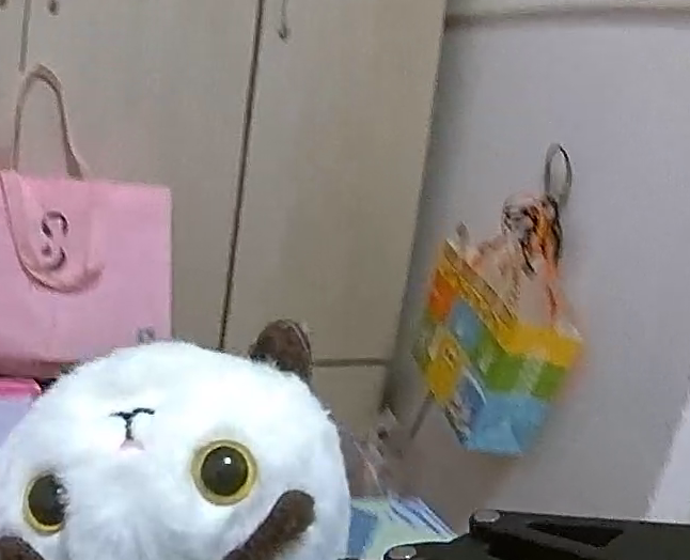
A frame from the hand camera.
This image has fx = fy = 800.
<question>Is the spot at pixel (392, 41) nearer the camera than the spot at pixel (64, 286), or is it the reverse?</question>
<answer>the spot at pixel (64, 286)</answer>
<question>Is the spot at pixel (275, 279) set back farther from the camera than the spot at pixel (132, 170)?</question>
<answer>yes</answer>
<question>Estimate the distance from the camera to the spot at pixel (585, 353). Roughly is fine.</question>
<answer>about 104 centimetres</answer>
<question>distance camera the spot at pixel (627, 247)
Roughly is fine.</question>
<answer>about 99 centimetres</answer>
